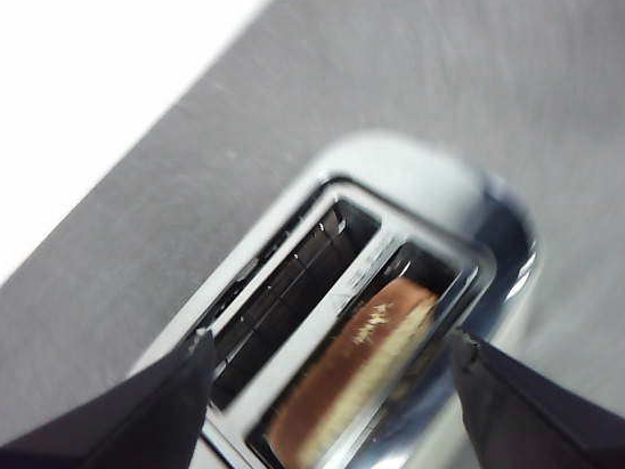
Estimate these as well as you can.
Query: Depth reading at the spot at (35, 328) (m)? Leave out the unit.
Result: 0.57
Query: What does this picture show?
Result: A shiny two-slot toaster on a grey surface is seen from above, with a piece of bread in one slot and the other slot empty, between two dark gripper fingers.
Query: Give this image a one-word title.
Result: Toaster
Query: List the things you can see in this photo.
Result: Toaster, bread, gripper fingers, grey surface
Query: Which sits in front relative to the camera, the spot at (276, 271) or the spot at (178, 54)?
Result: spot at (276, 271)
Query: From the camera, how far is the spot at (562, 116) (m)? Leave out the unit.
Result: 0.50
Query: Pick the nearer of the spot at (468, 218) and the slice at (354, 371).
Result: slice at (354, 371)
